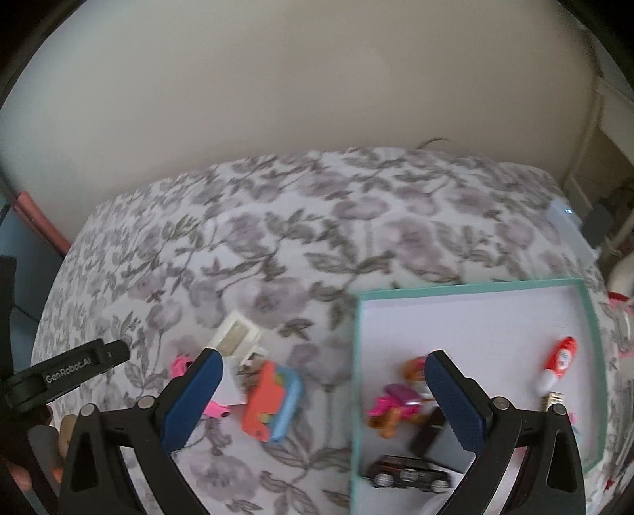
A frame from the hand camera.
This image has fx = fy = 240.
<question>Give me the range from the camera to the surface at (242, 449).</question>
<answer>Its depth is about 7.0 in.</answer>
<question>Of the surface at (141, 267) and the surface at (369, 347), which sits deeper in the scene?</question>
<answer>the surface at (141, 267)</answer>
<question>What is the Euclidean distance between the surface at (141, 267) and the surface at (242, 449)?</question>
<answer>approx 12.5 in</answer>
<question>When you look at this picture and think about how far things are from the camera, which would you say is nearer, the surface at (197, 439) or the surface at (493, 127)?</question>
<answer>The nearer one is the surface at (197, 439).</answer>
